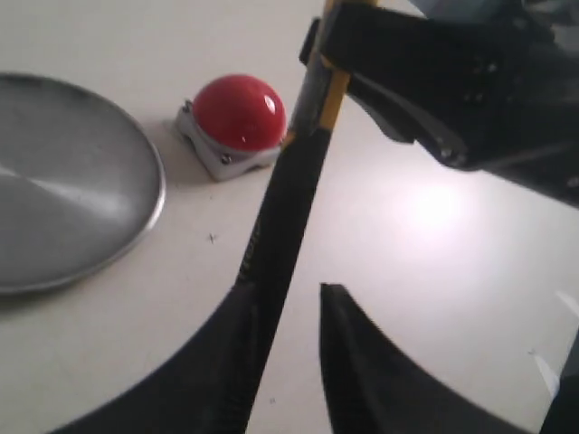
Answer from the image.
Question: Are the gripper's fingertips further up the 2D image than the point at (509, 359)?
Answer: yes

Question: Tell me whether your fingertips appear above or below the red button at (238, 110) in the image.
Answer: below

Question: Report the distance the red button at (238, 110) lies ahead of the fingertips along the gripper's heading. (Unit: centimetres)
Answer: 29.8

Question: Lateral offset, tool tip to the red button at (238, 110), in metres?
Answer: 0.046 left

